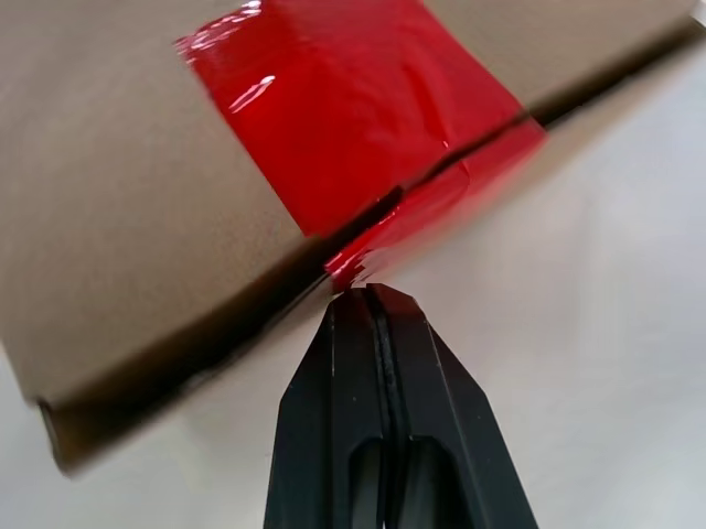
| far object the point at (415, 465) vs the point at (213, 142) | the point at (213, 142) |
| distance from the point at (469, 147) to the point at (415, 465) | 2 inches |
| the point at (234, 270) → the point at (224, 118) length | 1 inch |
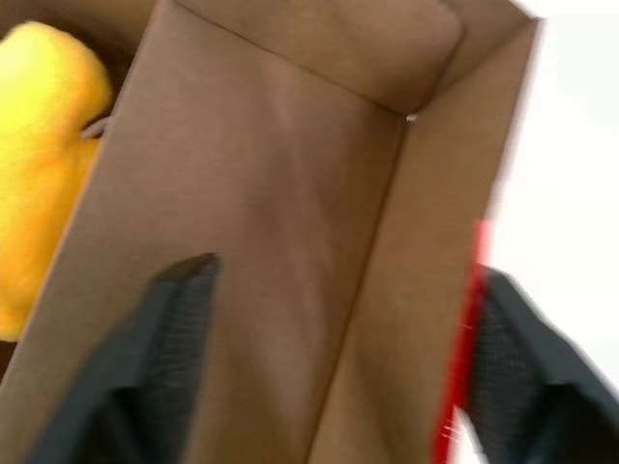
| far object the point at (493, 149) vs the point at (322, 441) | the point at (322, 441) |
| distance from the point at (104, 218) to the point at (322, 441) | 4 inches |
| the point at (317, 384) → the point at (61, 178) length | 4 inches |
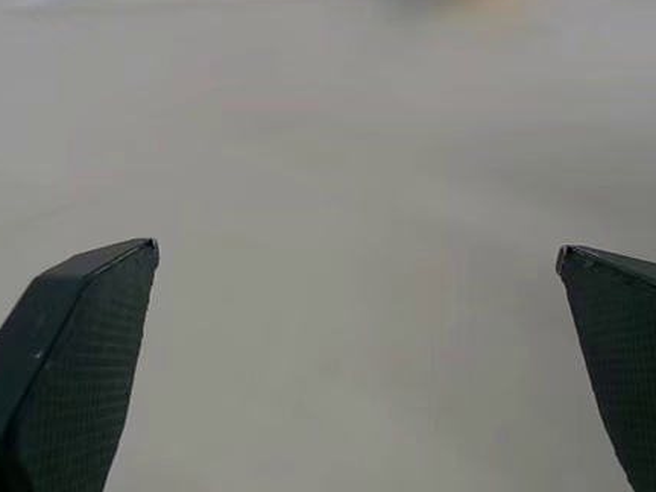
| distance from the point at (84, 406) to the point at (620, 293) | 3 inches |
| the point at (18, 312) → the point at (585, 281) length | 3 inches |
